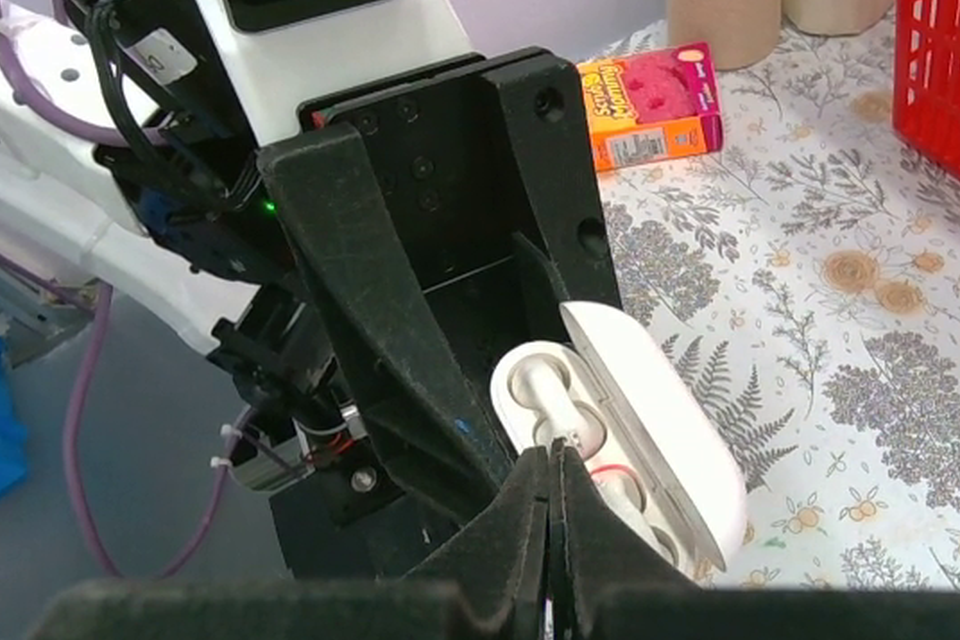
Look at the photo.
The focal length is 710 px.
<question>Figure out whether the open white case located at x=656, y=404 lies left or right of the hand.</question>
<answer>right</answer>
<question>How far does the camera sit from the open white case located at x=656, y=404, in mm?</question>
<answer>141 millimetres</answer>
